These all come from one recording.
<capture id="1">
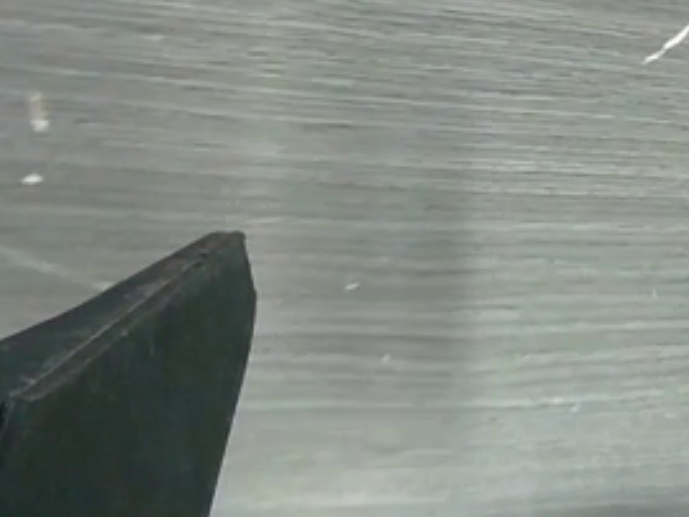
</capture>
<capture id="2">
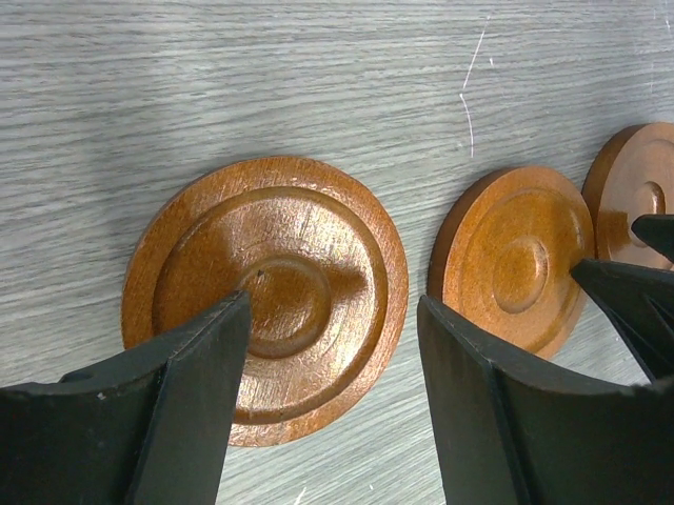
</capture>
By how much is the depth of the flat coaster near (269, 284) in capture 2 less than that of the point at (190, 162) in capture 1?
135 mm
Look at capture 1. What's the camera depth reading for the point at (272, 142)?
285 mm
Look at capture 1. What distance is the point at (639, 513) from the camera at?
295 mm
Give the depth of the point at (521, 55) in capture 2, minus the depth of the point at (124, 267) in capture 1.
-83 mm
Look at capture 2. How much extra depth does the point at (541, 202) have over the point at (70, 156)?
82 mm
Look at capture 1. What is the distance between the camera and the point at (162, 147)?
281 mm
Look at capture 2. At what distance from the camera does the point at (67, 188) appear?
125 mm
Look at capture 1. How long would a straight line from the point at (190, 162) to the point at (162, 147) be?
8 mm
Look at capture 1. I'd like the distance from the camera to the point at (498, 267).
293 mm
